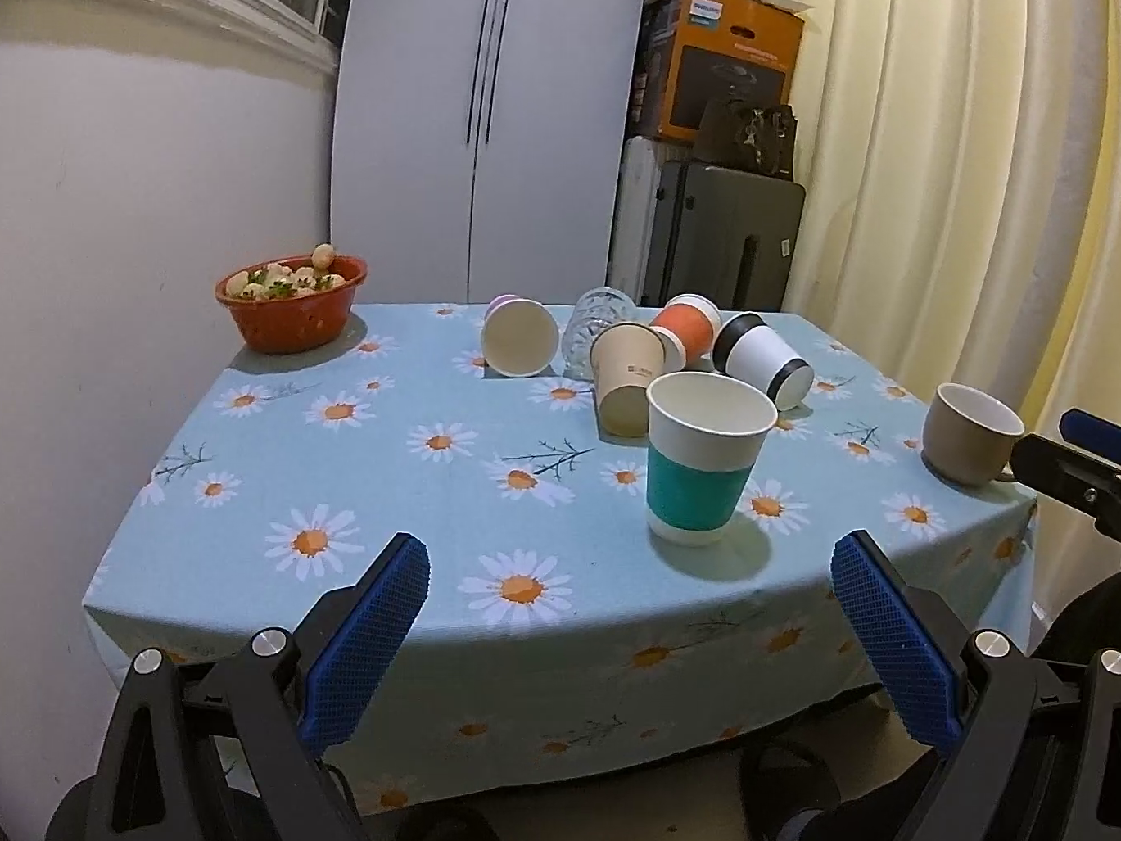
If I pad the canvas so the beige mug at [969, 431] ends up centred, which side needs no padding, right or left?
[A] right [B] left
[B]

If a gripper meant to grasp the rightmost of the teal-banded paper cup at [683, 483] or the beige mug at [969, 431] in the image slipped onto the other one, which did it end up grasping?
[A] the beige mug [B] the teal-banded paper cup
[B]

